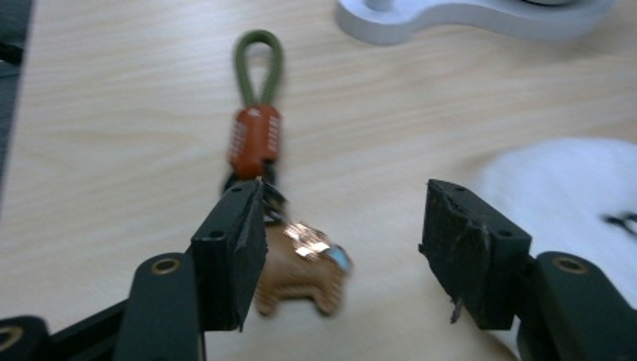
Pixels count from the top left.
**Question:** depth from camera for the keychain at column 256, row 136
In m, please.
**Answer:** I'd say 0.162 m.

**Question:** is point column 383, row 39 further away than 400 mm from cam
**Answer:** nope

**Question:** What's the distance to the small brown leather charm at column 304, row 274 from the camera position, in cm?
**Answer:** Depth: 13.7 cm.

